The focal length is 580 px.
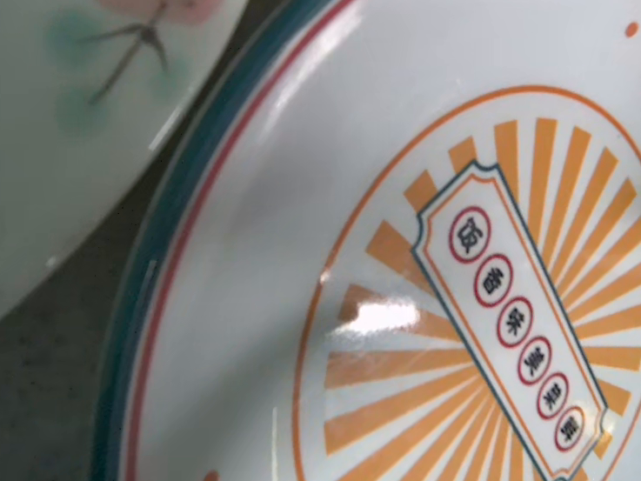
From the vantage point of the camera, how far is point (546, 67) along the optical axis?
13.1 cm

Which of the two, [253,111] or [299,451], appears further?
[299,451]

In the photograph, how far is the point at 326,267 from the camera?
0.117m

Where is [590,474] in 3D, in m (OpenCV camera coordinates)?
(0.082, 0.065, 0.172)

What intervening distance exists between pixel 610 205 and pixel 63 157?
13.5 centimetres

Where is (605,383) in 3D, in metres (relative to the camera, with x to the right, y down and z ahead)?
(0.085, 0.040, 0.167)

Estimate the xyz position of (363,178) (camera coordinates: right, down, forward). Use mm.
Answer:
(9, -12, 116)

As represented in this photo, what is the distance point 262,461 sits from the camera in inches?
4.60

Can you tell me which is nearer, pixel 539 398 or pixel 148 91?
pixel 148 91

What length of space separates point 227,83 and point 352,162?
3.4cm

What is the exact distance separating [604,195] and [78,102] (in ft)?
0.427

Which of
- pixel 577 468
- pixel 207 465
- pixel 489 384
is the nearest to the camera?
pixel 207 465

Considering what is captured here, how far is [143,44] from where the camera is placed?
0.082 metres

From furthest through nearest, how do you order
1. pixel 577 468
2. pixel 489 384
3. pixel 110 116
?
1. pixel 577 468
2. pixel 489 384
3. pixel 110 116

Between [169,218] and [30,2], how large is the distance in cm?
3.2

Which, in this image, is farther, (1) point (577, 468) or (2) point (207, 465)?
(1) point (577, 468)

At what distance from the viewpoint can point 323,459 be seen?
0.415ft

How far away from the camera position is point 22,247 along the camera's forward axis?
0.266 ft

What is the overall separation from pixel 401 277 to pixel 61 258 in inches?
2.66

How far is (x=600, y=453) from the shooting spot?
6.78 inches

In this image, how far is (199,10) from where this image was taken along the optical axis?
82 millimetres

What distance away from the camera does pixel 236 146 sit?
3.57 inches
